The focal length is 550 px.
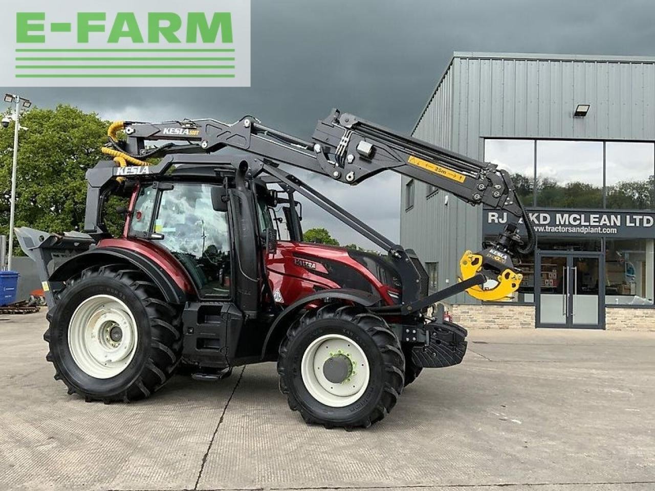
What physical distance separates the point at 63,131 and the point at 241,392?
91.9 ft

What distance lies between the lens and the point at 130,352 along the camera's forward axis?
230 inches

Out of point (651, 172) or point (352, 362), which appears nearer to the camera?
point (352, 362)

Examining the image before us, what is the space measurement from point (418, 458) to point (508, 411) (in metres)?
2.02

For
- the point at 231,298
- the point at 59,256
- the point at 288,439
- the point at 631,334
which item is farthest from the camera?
the point at 631,334

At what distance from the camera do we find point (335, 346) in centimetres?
527

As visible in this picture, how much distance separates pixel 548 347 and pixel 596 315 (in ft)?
13.9

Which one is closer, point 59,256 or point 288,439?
point 288,439

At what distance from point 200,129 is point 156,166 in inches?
27.9

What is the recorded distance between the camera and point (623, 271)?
15.0 metres

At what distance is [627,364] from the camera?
9508 mm

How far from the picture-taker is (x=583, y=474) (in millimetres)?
4148

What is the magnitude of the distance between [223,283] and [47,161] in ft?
88.7

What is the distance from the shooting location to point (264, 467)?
162 inches

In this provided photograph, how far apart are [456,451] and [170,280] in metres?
3.26

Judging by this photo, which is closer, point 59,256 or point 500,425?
point 500,425

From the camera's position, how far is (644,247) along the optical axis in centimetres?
1509

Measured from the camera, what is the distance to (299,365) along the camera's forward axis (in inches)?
205

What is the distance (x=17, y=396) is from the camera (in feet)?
20.0

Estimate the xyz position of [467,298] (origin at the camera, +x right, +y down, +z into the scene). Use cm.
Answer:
(371, 142, 1455)

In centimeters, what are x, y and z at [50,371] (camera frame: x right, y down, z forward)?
(-380, 173, 754)

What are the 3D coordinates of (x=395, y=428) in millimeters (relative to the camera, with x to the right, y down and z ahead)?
(642, 1732, 5195)

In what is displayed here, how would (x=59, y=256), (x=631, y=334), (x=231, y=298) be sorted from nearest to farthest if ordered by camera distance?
(x=231, y=298) → (x=59, y=256) → (x=631, y=334)
